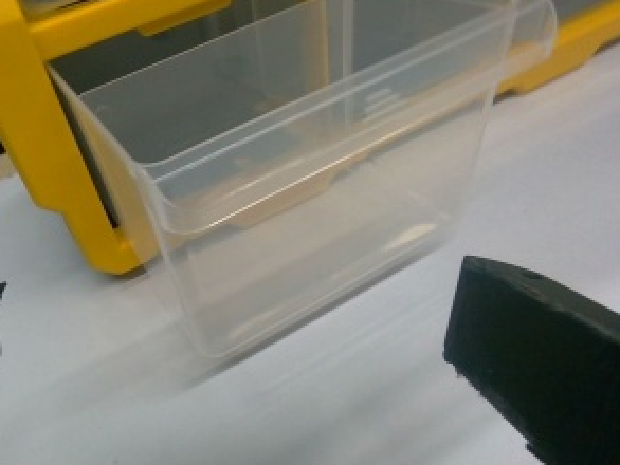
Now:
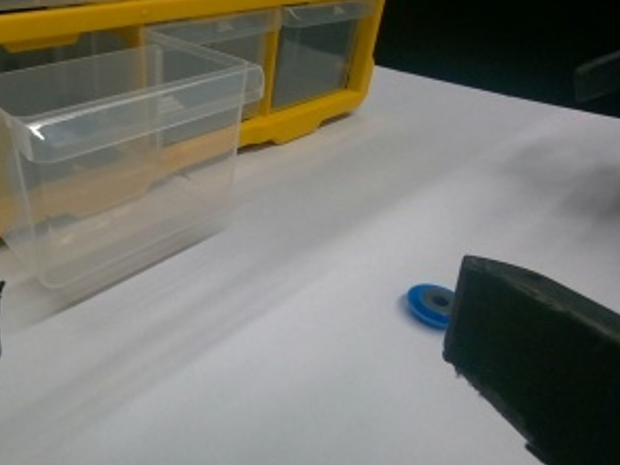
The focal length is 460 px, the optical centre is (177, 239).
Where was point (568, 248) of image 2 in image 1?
out of view
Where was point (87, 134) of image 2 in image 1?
[249, 176]
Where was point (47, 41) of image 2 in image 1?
[191, 11]
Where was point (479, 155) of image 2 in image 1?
out of view
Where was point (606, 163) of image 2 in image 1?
out of view
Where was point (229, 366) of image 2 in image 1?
out of view
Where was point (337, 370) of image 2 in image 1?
out of view
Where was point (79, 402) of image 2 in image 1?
out of view
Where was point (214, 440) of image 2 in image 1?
out of view
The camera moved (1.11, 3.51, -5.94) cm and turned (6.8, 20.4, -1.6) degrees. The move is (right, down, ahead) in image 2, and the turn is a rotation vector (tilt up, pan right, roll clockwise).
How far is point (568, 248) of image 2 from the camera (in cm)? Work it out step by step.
In image 1: out of view, so can't triangulate
Depth by eye ~ 27.3 cm
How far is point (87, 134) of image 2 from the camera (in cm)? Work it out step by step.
In image 1: (249, 176)
Lens distortion: small
Without the rotation = (249, 176) rotated by (-6.8, -20.4, 1.6) degrees = (84, 231)
Shift in y = 231 - 134 = 97 px
Pixels from centre = 231 - 239 = -8 px
Depth = (focal length * move down - pixels from centre * move ahead) / shift = (460 * 3.51 - (-8) * (-5.94)) / 97 = (1614.6 - 47.52) / 97 = 1567.08 / 97 = 16.2 cm
